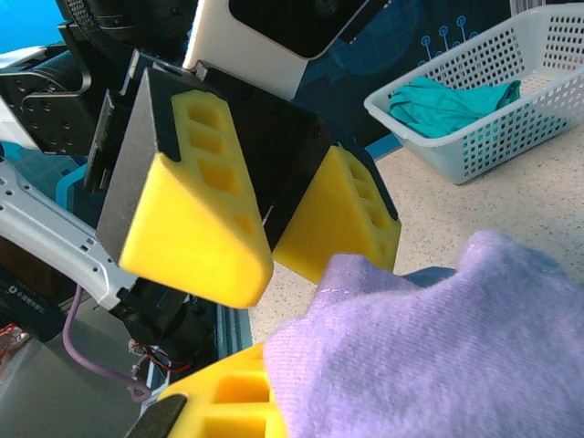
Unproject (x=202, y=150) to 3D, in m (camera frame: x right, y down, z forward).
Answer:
(-0.023, -0.018, 0.091)

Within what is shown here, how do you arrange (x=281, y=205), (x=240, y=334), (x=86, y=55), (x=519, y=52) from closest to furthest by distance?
(x=281, y=205)
(x=86, y=55)
(x=240, y=334)
(x=519, y=52)

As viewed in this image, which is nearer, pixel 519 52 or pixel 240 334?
pixel 240 334

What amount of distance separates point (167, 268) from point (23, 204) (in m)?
0.386

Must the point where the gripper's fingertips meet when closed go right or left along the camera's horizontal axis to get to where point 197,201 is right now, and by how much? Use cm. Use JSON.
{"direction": "left", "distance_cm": 2.3}

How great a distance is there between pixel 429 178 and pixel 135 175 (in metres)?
0.543

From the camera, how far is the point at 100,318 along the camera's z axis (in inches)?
27.38

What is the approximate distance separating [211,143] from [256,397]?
64mm

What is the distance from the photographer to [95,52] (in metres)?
0.200

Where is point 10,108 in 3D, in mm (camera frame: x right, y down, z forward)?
(-175, -71, 218)

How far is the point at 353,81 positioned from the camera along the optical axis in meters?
0.682

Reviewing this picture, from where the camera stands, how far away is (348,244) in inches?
4.98

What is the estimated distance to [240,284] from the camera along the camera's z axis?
0.083 m

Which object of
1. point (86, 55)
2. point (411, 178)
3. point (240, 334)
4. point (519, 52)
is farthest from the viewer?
point (519, 52)

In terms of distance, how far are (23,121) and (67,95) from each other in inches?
1.87

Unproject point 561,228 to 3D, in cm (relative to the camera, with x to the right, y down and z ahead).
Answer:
(29.9, 0.7, 39.4)

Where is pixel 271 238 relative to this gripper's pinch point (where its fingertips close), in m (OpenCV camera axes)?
(-0.011, -0.027, 0.071)

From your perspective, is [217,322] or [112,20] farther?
[217,322]

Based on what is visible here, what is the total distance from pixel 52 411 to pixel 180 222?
25.82 inches

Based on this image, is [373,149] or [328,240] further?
[373,149]

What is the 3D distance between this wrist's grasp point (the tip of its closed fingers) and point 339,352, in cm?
4.2

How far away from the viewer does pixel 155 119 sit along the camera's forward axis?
8.6 centimetres

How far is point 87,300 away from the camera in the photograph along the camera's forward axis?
76.8 cm

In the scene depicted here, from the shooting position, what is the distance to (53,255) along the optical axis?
1.252ft

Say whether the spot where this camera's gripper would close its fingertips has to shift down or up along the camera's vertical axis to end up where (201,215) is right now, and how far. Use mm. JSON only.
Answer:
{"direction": "up", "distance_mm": 36}

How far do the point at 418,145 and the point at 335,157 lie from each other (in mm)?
361

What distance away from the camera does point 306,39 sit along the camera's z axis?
0.131m
